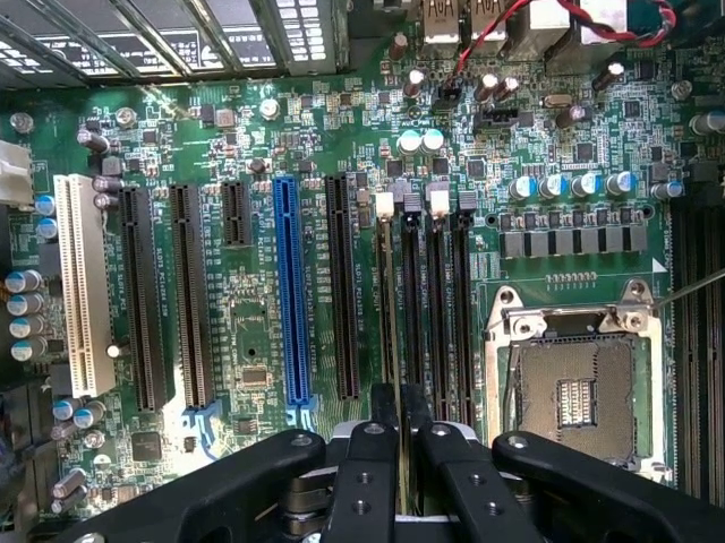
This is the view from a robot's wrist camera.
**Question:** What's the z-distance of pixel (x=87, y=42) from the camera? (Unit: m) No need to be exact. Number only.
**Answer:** 0.15

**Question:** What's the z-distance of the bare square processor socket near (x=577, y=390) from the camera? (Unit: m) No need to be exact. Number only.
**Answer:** 0.19

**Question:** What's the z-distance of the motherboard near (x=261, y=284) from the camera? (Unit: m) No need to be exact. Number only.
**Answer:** 0.19

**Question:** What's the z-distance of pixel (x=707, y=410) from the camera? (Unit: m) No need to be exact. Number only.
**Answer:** 0.19

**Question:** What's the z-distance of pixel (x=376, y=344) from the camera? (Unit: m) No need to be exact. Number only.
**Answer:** 0.19

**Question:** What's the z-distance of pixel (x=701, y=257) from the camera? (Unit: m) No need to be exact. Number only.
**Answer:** 0.19

